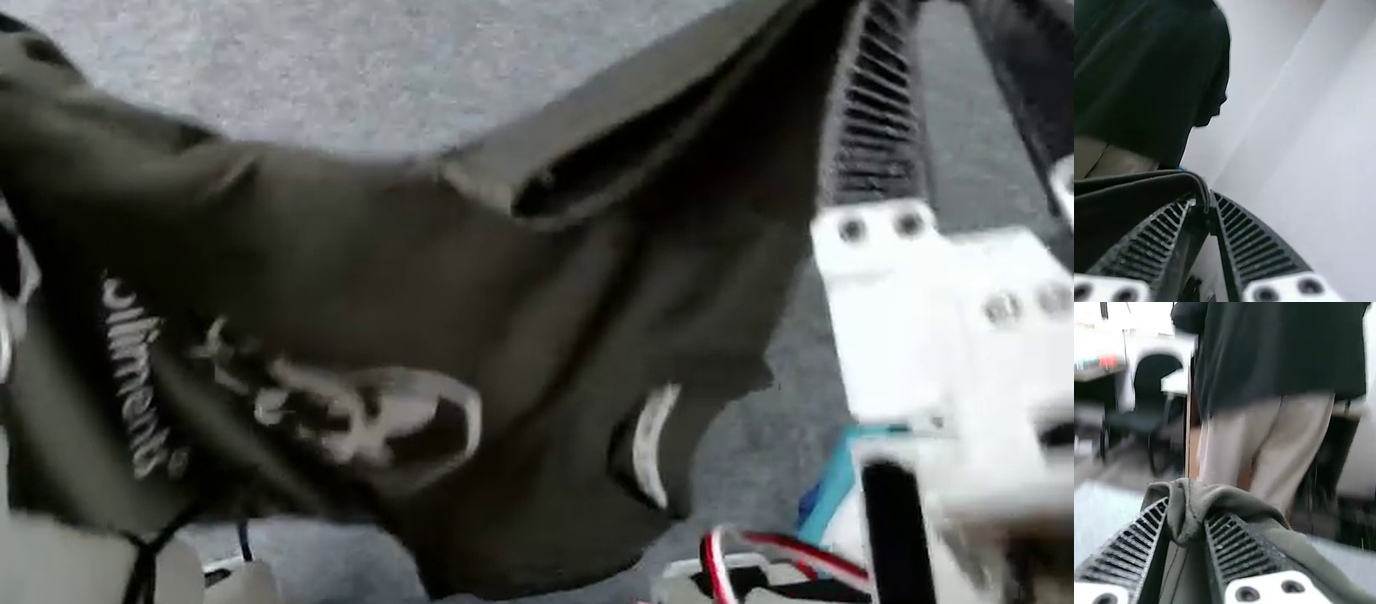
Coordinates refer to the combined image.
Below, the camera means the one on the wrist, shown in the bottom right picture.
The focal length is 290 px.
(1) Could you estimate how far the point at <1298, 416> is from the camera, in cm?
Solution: 74.1
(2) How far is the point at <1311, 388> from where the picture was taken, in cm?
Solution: 68.1
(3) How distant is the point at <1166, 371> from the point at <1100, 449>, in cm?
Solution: 70.0
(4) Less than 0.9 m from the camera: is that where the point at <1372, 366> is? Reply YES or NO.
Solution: NO
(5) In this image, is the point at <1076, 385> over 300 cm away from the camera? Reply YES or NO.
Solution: NO
